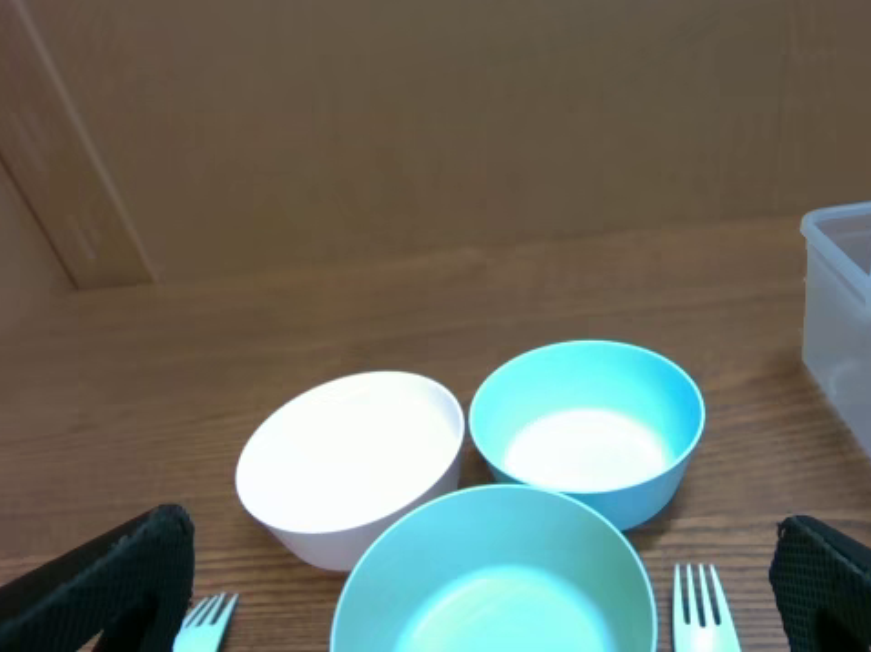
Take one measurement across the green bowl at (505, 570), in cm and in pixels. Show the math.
Actual size ≈ 11.4 cm
Edge pixels: (354, 568), (644, 568)
Apparent size = 644 - 354 = 290 px
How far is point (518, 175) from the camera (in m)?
0.572
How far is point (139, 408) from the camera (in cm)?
45.0
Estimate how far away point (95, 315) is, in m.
0.613
